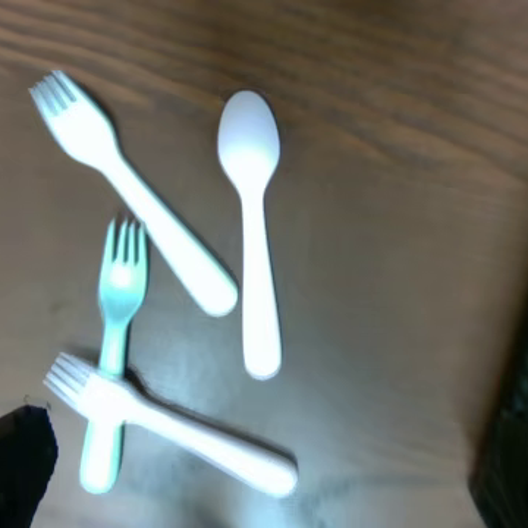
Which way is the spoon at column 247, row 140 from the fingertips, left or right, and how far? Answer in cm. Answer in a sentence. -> Lining my fingers up with the spoon at column 247, row 140 takes a sideways move of 1.1cm to the left.
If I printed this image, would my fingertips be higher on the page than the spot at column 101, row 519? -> Yes.
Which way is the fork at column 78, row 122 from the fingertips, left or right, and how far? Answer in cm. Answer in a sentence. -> Lining my fingers up with the fork at column 78, row 122 takes a sideways move of 10.3cm to the left.
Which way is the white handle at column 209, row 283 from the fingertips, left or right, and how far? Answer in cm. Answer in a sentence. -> Lining my fingers up with the white handle at column 209, row 283 takes a sideways move of 3.4cm to the left.
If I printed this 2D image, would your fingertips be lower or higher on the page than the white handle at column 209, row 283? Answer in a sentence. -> The fingertips are lower in the 2D image.
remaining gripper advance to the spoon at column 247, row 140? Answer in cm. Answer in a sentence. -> The spoon at column 247, row 140 lies ahead of the gripper tips, along the gripper axis, by 19.3cm.
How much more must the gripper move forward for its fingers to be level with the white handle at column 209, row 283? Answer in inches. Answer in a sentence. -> The axial distance from the jaws to the white handle at column 209, row 283 is 6.7in.
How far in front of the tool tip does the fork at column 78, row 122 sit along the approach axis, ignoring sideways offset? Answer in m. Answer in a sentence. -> The remaining forward travel before the fingers are even with the fork at column 78, row 122 is 0.195m.
